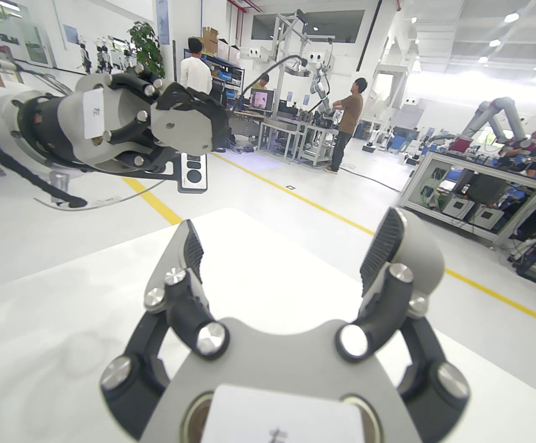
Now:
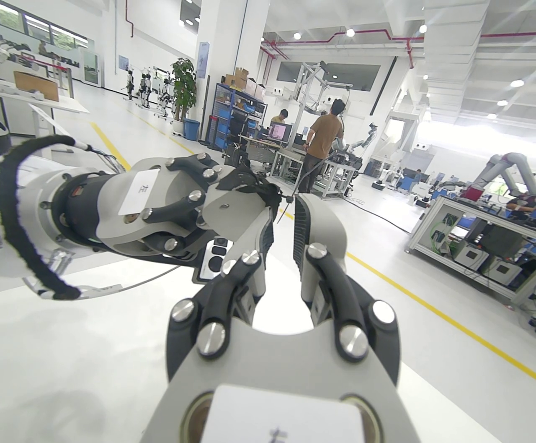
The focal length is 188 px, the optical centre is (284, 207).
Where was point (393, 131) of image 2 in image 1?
[382, 87]
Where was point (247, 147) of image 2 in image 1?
[229, 121]
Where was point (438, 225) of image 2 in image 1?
[427, 180]
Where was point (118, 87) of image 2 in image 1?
[73, 66]
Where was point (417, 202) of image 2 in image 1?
[407, 160]
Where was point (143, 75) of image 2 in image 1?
[98, 48]
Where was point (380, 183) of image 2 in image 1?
[370, 145]
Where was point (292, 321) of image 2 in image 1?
[286, 279]
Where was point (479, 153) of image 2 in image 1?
[468, 102]
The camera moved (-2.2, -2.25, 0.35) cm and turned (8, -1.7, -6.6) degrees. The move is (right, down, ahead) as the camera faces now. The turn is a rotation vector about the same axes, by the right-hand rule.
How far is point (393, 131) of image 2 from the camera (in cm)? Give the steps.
In image 1: (382, 87)
Lens distortion: small
Without the rotation = (382, 87) rotated by (-8, 1.7, 6.6) degrees = (393, 131)
Parallax in x = 393 − 393 = 0 px, too small to triangulate
Estimated depth ≈ 598.3 cm
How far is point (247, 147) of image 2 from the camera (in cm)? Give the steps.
In image 1: (229, 121)
Lens distortion: small
Without the rotation = (229, 121) rotated by (-8, 1.7, 6.6) degrees = (246, 146)
Parallax in x = 246 − 247 = -1 px, too small to triangulate
Estimated depth ≈ 415.0 cm
